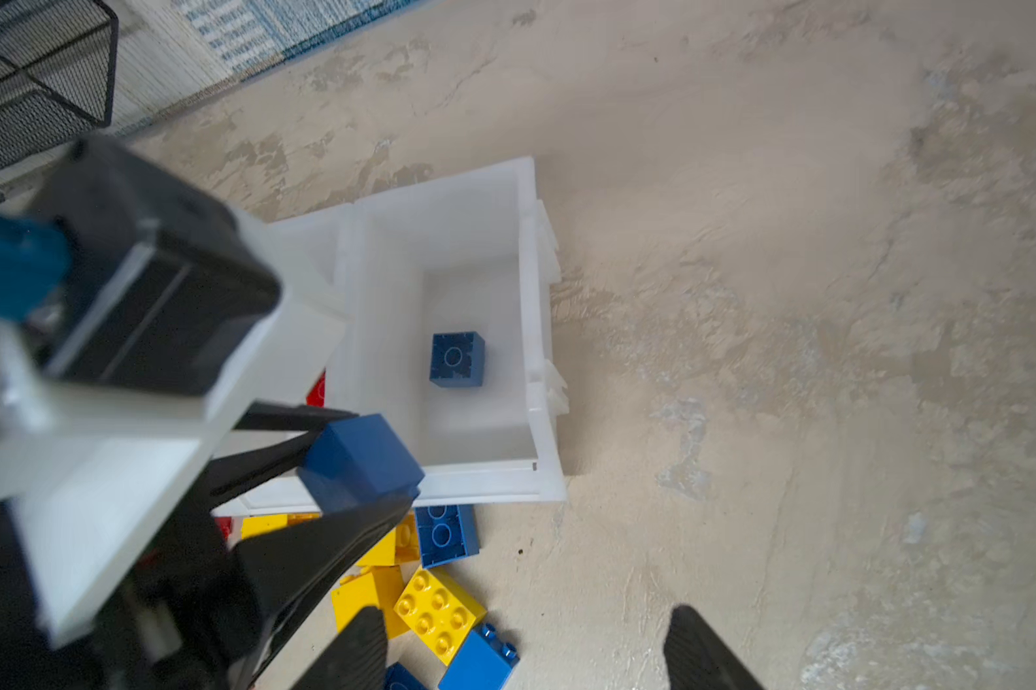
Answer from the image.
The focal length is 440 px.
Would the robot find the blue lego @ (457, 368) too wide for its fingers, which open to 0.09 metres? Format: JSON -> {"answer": false}
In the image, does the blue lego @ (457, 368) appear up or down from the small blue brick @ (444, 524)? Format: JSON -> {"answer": "up"}
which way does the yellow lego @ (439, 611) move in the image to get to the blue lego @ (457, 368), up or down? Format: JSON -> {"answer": "up"}
